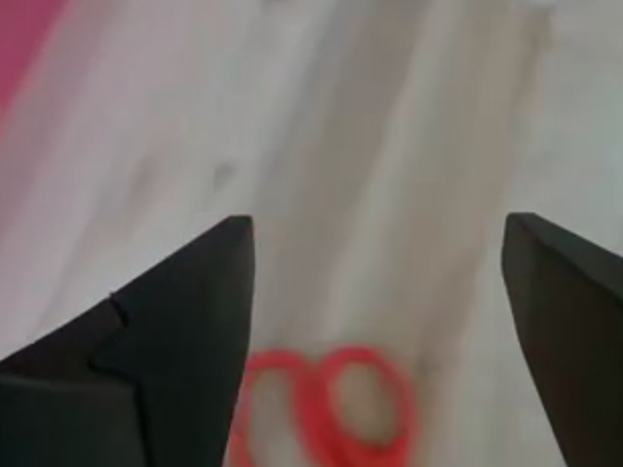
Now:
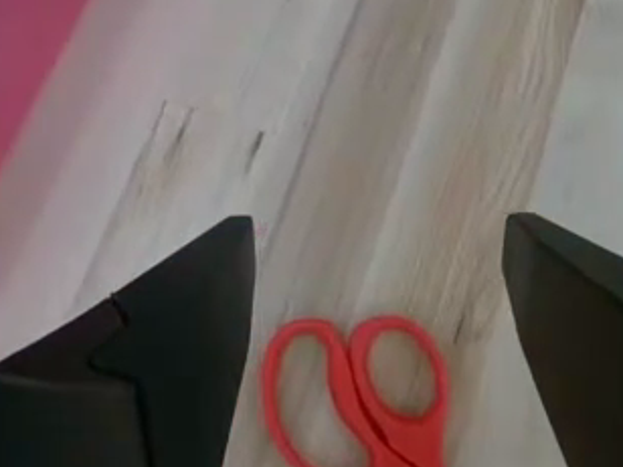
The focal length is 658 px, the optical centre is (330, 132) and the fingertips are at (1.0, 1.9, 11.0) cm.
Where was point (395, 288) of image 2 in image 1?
[361, 319]
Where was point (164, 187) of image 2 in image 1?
[131, 216]
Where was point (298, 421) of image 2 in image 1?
[264, 454]
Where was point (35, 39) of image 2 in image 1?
out of view
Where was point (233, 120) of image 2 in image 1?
[201, 150]
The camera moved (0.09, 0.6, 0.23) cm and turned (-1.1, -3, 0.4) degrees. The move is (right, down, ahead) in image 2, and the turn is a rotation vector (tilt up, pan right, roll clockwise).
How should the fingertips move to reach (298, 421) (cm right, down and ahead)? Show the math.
Match in image 1: (264, 454)
Lens distortion: small
Without the rotation = (264, 454) rotated by (1.1, 3, -0.4) degrees = (301, 438)
Parallax in y = 438 − 421 = 17 px
Pixels from centre = 438 − 132 = 306 px
Depth = (focal length × move down − pixels from centre × move ahead) ÷ parallax = (658 × 0.6 − 306 × 0.23) ÷ 17 = (394.8 − 70.38) ÷ 17 = 324.42 ÷ 17 = 19.1 cm
Right of the camera = (x − centre x) × depth ÷ focal length = (298 − 330) × 19.1 ÷ 658 = -0.9 cm
Down from the camera = (y − centre y) × depth ÷ focal length = (421 − 132) × 19.1 ÷ 658 = 8.4 cm
From the fingertips = (right, down, depth) − fingertips = (-0.9, 8.4, 19.1) − (1.0, 1.9, 11.0) = (-1.9, 6.5, 8.1) cm
Would the fingertips close on that exact spot? no
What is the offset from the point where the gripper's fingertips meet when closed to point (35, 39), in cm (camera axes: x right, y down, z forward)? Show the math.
Match in image 1: out of view, so can't triangulate
Depth by eye ≈ 22.1 cm
Right of the camera = (x − centre x) × depth ÷ focal length = (35 − 330) × 22.1 ÷ 658 = -9.9 cm
Down from the camera = (y − centre y) × depth ÷ focal length = (39 − 132) × 22.1 ÷ 658 = -3.1 cm
From the fingertips = (right, down, depth) − fingertips = (-9.9, -3.1, 22.1) − (1.0, 1.9, 11.0) = (-10.9, -5.0, 11.1) cm
Would the fingertips close on that exact spot? no
